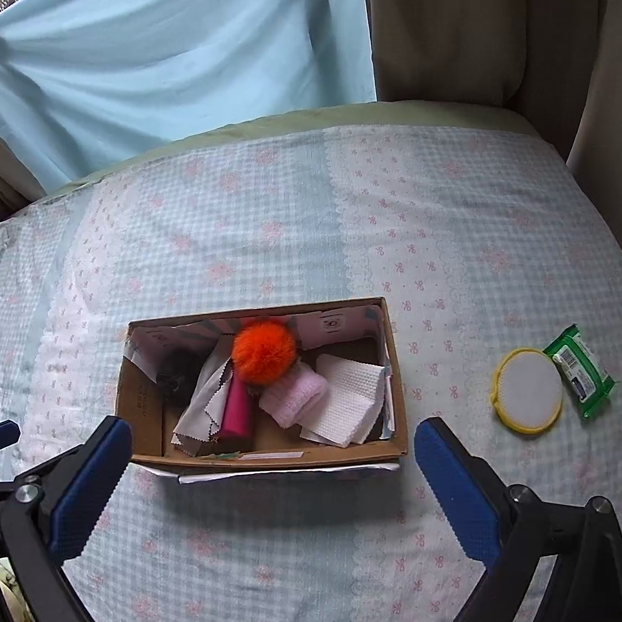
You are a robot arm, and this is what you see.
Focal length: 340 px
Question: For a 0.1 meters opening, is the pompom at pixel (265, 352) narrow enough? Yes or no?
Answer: yes

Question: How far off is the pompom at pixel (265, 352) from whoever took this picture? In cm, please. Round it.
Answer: approx. 36 centimeters

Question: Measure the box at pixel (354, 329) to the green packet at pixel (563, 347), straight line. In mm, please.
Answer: approx. 299 millimeters

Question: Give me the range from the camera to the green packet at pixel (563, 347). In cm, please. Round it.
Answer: approx. 33 centimeters

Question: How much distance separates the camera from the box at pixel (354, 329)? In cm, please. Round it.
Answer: approx. 40 centimeters

